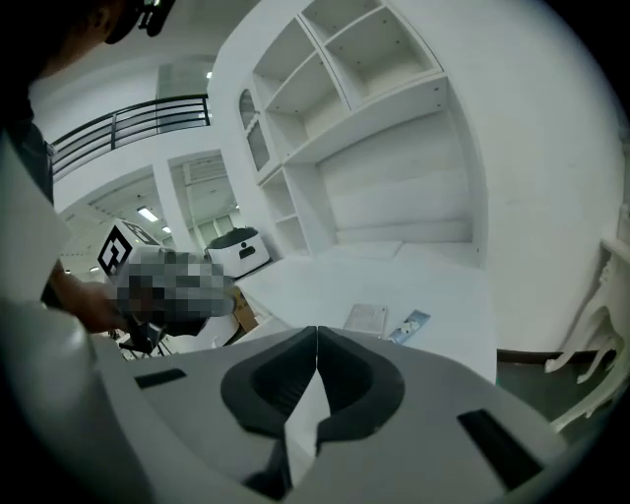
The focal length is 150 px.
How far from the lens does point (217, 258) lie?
1.266 meters

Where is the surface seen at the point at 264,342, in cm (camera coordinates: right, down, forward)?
(-2.9, 5.1, 7.5)

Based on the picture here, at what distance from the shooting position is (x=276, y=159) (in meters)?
0.650

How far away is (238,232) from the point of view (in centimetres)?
134.4

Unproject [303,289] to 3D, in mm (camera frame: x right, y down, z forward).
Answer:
(-41, 133, 521)

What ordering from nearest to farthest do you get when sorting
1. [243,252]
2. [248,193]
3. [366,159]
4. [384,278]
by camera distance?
[384,278] < [366,159] < [243,252] < [248,193]

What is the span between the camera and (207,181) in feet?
8.487

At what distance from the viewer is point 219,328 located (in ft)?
3.507

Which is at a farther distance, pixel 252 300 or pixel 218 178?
pixel 218 178

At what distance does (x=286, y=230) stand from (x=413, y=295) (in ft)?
2.685

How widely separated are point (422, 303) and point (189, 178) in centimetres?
358.7

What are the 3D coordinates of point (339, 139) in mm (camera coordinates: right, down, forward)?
(99, -469, 525)

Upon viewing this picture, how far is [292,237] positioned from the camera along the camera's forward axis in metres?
1.003

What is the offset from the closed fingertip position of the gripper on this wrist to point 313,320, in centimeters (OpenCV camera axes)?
(0.3, 12.0, 25.4)

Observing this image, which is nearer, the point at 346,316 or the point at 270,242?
the point at 346,316

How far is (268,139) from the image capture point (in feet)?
2.040

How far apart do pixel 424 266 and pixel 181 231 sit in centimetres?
236.0

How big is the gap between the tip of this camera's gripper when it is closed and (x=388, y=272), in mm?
426

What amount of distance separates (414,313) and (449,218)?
464mm

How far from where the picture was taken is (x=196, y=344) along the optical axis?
880 mm

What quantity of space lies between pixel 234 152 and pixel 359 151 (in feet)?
5.228

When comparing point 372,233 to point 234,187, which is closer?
point 372,233

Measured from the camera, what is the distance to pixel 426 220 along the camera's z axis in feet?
1.764

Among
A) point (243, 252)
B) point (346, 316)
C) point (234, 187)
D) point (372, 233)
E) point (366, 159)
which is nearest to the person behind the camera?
point (346, 316)

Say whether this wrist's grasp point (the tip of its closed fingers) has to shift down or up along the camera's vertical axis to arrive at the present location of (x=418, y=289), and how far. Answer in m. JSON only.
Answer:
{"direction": "down", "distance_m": 0.043}

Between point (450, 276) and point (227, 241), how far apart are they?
1.515m

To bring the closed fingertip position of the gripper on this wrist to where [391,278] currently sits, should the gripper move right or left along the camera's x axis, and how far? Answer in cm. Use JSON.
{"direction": "right", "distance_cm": 23.9}
